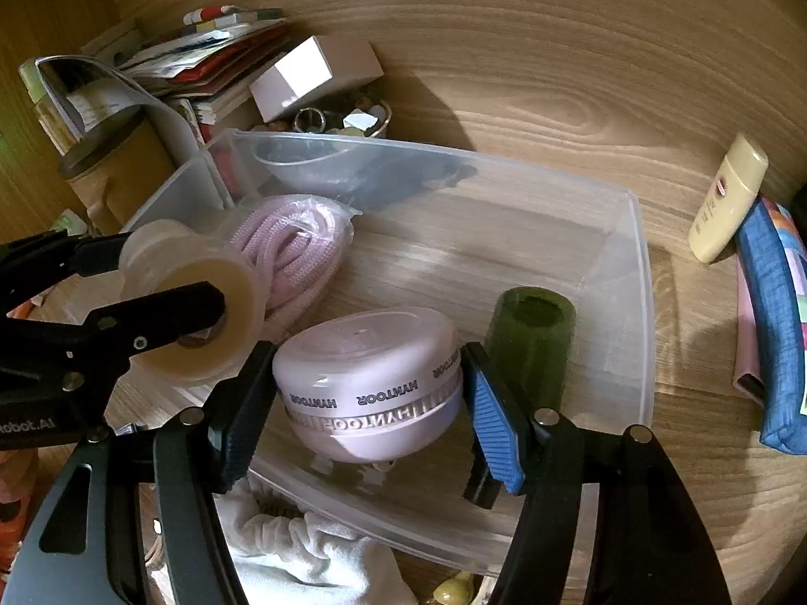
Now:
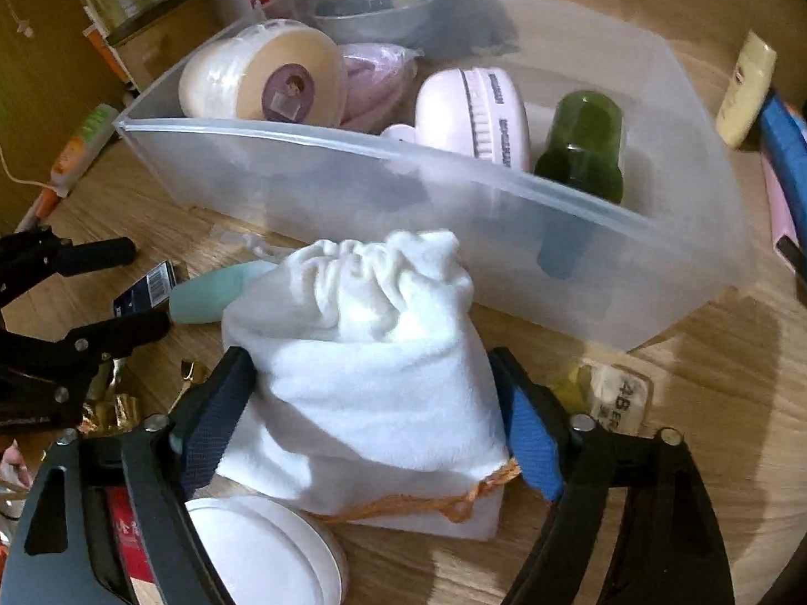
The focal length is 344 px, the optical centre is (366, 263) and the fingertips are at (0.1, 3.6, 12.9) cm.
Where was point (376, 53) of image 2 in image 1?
[312, 214]
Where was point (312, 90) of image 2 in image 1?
[225, 315]
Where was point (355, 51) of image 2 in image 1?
[289, 209]
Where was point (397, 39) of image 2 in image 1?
[339, 184]
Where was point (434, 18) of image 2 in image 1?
[381, 158]
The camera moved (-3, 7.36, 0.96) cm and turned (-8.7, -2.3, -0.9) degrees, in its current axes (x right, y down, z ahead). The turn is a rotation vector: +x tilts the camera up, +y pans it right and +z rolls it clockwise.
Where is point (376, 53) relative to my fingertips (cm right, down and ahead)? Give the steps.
In image 1: (312, 214)
Lens distortion: too large to triangulate
Depth ≈ 19.4 cm
Right of the camera ≈ 0.7 cm
Down from the camera ≈ -13.8 cm
Offset = (right, down, depth) − fingertips = (0.7, -13.8, 19.4) − (0.1, 3.6, 12.9) = (0.6, -17.4, 6.5) cm
Between the fingers? no
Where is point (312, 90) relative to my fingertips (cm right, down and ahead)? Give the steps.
In image 1: (225, 315)
Lens distortion: too large to triangulate
Depth ≈ 13.3 cm
Right of the camera ≈ -2.3 cm
Down from the camera ≈ -7.5 cm
Offset = (right, down, depth) − fingertips = (-2.3, -7.5, 13.3) − (0.1, 3.6, 12.9) = (-2.4, -11.1, 0.4) cm
Between the fingers? no
